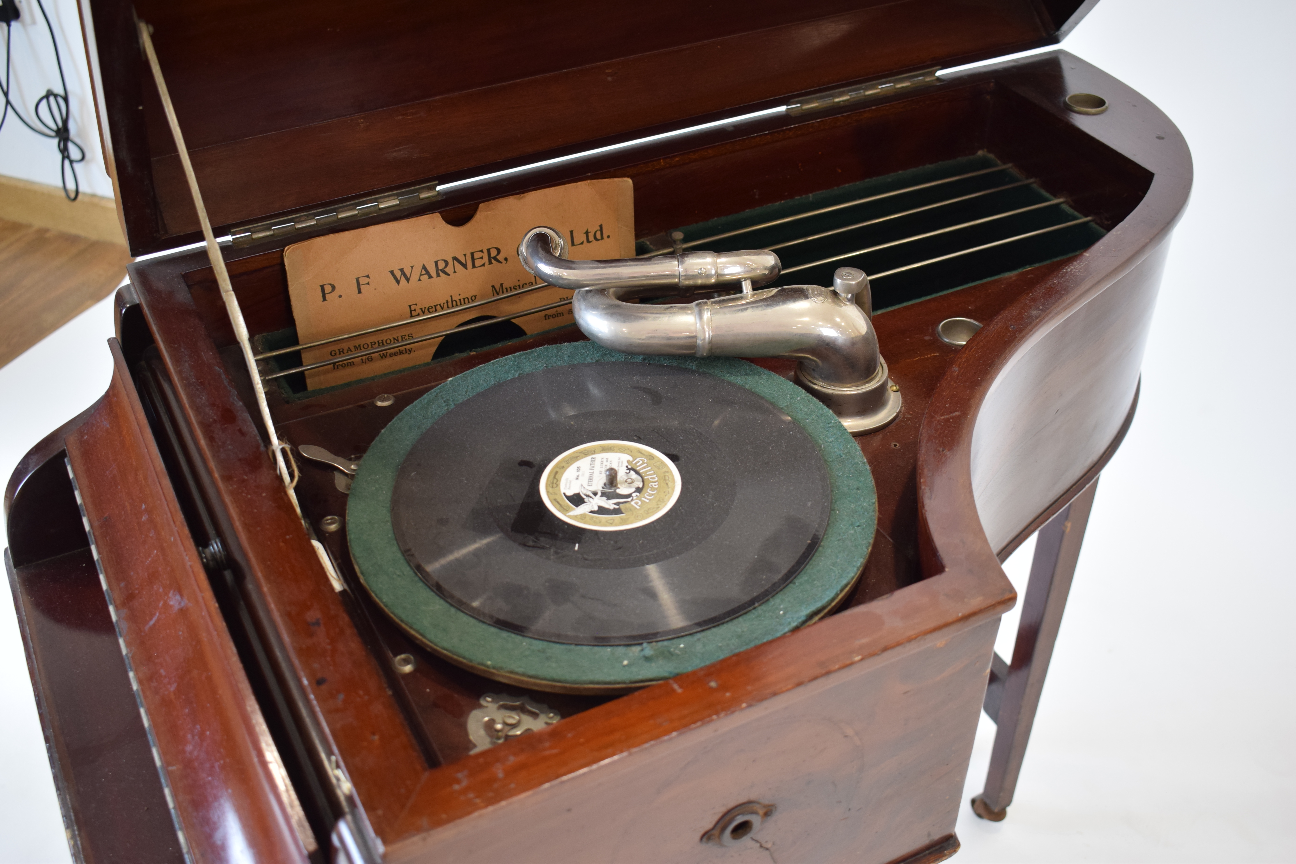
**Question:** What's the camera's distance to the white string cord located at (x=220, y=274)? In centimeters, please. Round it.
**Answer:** ~102 cm

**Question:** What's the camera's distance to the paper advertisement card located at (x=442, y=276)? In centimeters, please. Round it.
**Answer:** ~122 cm

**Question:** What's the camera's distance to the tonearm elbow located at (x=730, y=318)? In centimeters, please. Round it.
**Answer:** ~109 cm

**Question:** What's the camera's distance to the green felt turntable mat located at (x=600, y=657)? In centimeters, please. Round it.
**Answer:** ~93 cm

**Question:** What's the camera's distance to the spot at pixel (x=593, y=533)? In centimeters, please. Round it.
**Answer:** ~100 cm

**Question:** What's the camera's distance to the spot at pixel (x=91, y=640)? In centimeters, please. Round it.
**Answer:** ~121 cm

